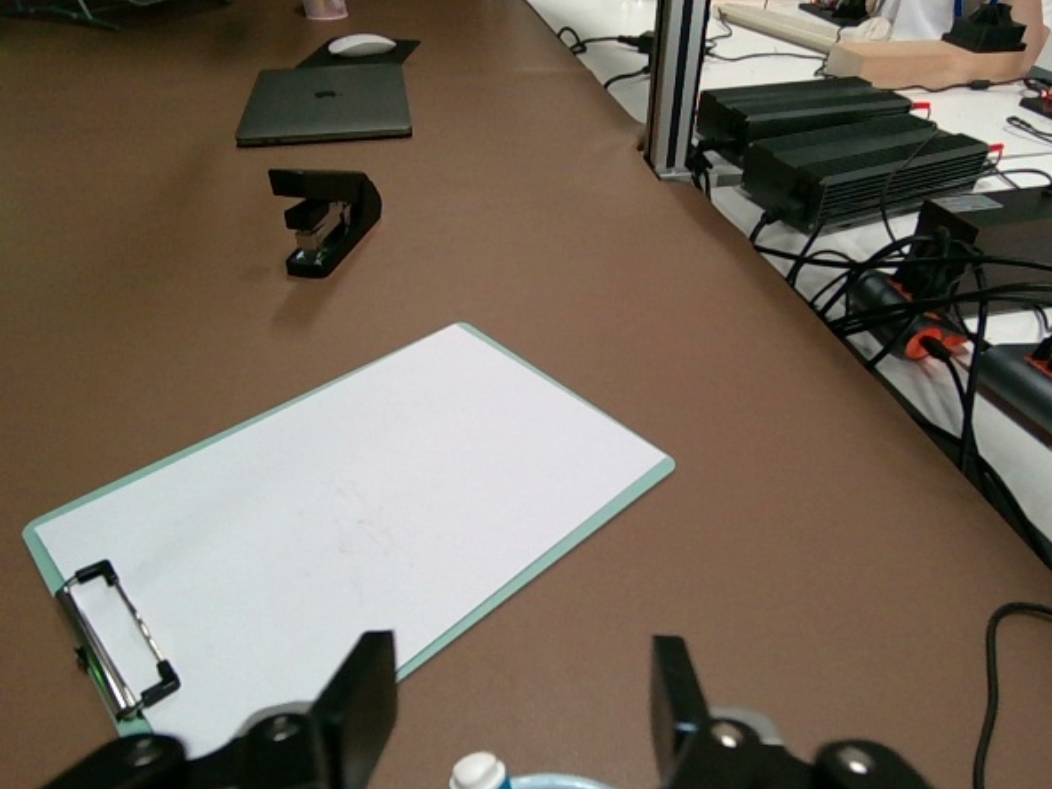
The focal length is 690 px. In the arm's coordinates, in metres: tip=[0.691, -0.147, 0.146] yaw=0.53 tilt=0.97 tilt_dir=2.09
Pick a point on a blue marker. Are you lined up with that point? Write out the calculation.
Blue marker: at (480, 788)
Spot straight below the gripper: (533, 762)
Gap right in the image ≈ -0.012 m
Gap up in the image ≈ -0.016 m
Image right, in the arm's axes = (cos(yaw), sin(yaw)) = (cos(0.53), sin(0.53)) = (0.863, 0.506)
Image up, in the arm's axes = (-sin(yaw), cos(yaw)) = (-0.506, 0.863)
Move = gap right * image right + gap up * image up = -0.012 * (0.863, 0.506) + (-0.016) * (-0.506, 0.863) = (-0.002, -0.020) m
Target = tip + move = (0.691, -0.147) + (-0.002, -0.020) = (0.689, -0.167) m
Length of the move = sqrt((-0.002)^2 + (-0.020)^2) = 0.02010 m
Lined up (within 0.02 m)? 0.02010 >= 0.02, so no
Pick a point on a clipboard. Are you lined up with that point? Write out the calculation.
Clipboard: at (397, 500)
Spot straight below the gripper: (533, 762)
Gap right in the image ≈ -0.088 m
Gap up in the image ≈ 0.188 m
Image right, in the arm's axes = (cos(yaw), sin(yaw)) = (cos(0.53), sin(0.53)) = (0.863, 0.506)
Image up, in the arm's axes = (-sin(yaw), cos(yaw)) = (-0.506, 0.863)
Move = gap right * image right + gap up * image up = -0.088 * (0.863, 0.506) + 0.188 * (-0.506, 0.863) = (-0.171, 0.118) m
Target = tip + move = (0.691, -0.147) + (-0.171, 0.118) = (0.520, -0.029) m
Length of the move = sqrt((-0.171)^2 + 0.118^2) = 0.208 m
Lined up (within 0.02 m)? 0.208 >= 0.02, so no
